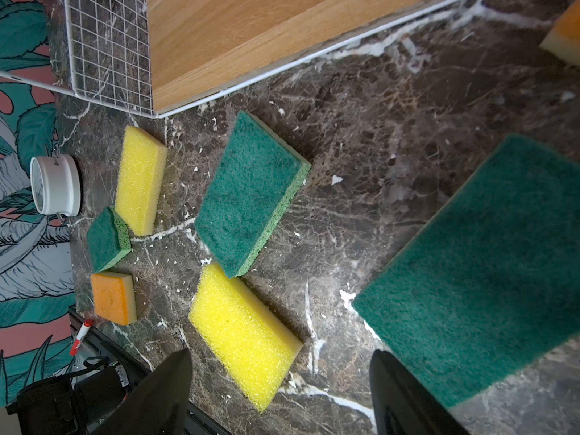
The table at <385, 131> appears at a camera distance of 15.8 centimetres.
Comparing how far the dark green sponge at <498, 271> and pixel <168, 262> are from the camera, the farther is pixel <168, 262>.
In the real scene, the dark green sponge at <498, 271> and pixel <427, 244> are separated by 3.0 centimetres, point to point.
